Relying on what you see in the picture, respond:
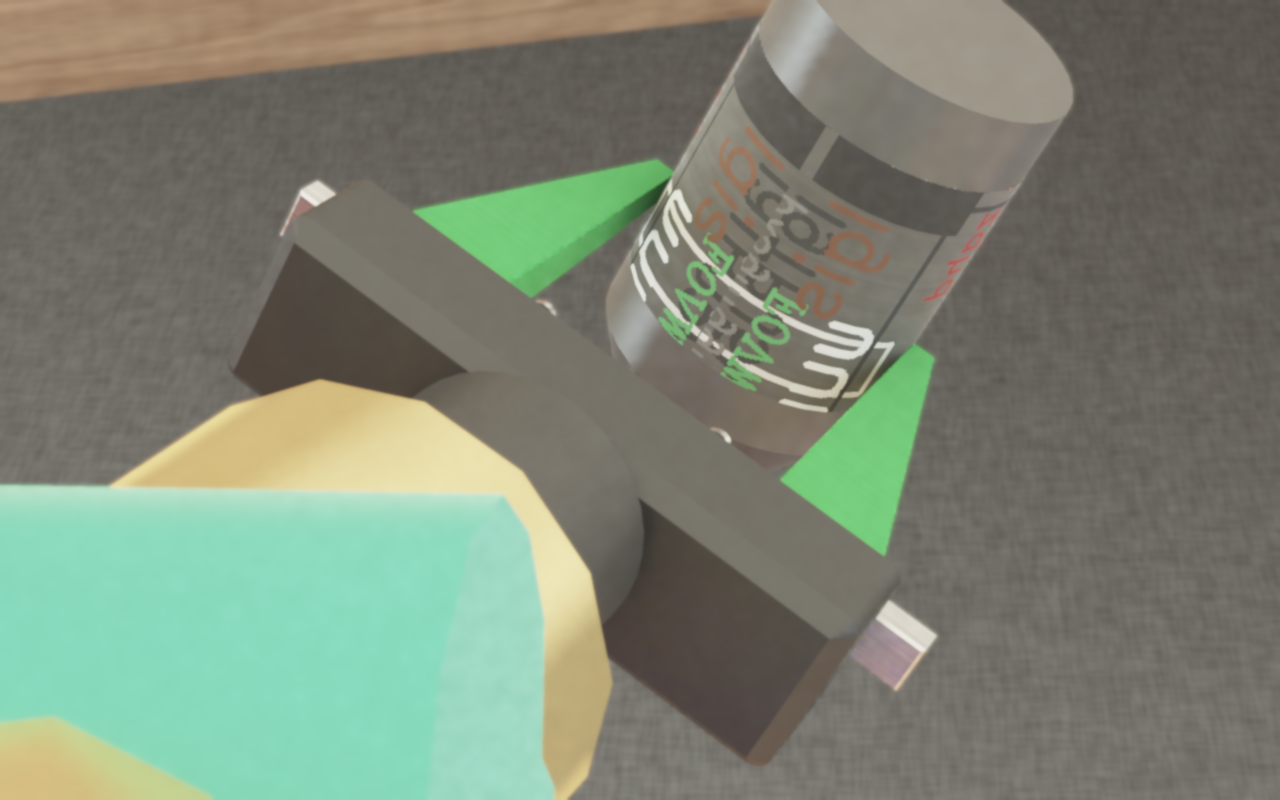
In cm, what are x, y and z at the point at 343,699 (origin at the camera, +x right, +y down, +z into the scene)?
(-2.9, 2.9, 24.6)

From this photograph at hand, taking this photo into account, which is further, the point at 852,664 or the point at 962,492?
the point at 962,492

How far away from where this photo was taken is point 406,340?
37.7 centimetres

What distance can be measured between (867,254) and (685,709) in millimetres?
95

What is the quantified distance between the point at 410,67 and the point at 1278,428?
4.013 ft

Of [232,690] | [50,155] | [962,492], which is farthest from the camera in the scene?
[50,155]

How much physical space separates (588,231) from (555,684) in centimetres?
13.6

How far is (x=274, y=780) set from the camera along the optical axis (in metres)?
0.243

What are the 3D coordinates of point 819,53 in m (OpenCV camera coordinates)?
(0.030, -0.058, 0.423)

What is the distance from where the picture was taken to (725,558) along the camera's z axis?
1.206 ft

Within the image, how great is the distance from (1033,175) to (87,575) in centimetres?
265.4

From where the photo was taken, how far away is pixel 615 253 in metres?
2.767

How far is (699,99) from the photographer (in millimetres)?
3040

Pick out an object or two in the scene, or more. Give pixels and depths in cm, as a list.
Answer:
- bottle [830, 208]: 43.0 cm

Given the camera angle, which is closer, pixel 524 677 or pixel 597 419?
pixel 524 677

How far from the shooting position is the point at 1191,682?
2158 millimetres

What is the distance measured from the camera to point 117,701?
9.76 inches

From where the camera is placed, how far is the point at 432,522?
0.269m
